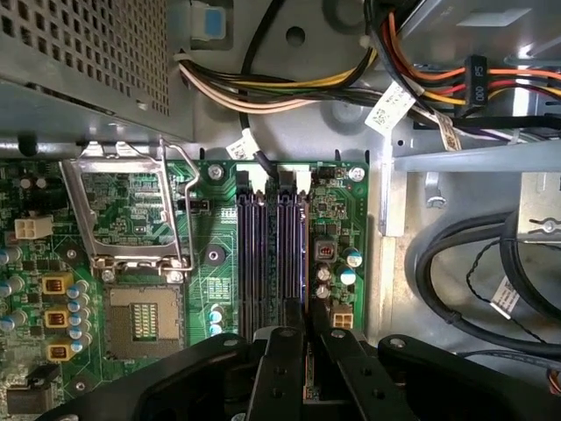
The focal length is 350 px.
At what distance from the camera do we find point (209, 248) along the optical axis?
18.1 cm

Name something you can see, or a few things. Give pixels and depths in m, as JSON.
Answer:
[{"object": "ram", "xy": [299, 263], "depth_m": 0.162}, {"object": "open processor socket", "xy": [140, 324], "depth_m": 0.186}]

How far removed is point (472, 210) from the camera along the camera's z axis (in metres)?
0.194

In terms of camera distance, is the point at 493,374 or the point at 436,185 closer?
the point at 493,374

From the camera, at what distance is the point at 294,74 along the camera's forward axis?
0.592 feet

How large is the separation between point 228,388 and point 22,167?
0.156 m

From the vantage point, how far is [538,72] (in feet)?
0.508

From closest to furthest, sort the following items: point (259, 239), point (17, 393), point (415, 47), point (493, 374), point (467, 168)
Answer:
point (493, 374) → point (467, 168) → point (415, 47) → point (259, 239) → point (17, 393)

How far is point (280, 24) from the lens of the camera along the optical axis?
178 mm

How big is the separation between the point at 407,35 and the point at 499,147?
6.4 cm

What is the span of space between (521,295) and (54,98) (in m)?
0.208

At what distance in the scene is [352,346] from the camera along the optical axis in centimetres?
11.0

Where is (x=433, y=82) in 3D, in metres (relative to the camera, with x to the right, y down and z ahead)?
(0.067, -0.058, 0.150)

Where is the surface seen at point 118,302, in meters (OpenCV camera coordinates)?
(-0.086, 0.046, 0.183)

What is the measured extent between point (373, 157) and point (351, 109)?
0.029 m

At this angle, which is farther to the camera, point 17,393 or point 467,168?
point 17,393

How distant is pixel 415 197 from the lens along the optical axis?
0.637ft

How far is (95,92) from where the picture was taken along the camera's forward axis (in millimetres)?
84
